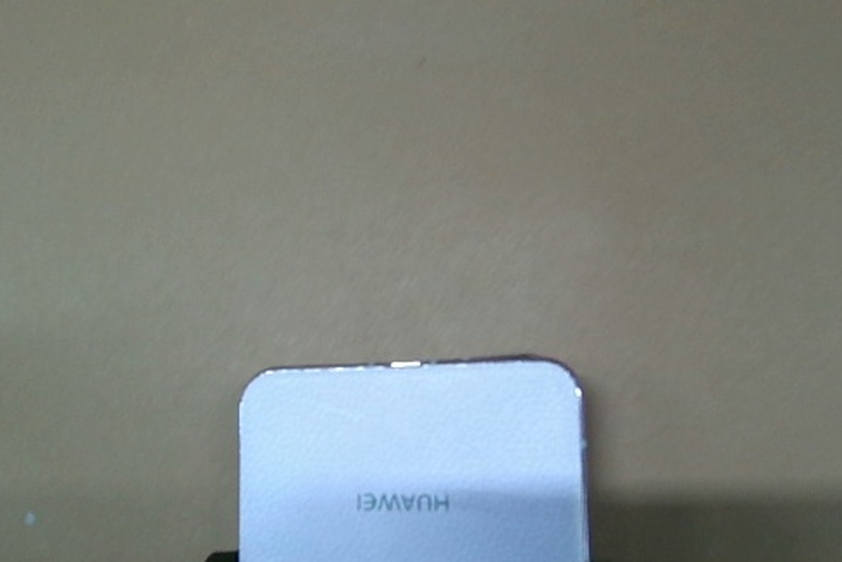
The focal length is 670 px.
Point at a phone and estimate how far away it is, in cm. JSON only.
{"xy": [414, 499], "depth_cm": 13.7}
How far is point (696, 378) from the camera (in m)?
0.152
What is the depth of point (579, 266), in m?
0.159
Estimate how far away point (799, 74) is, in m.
0.158
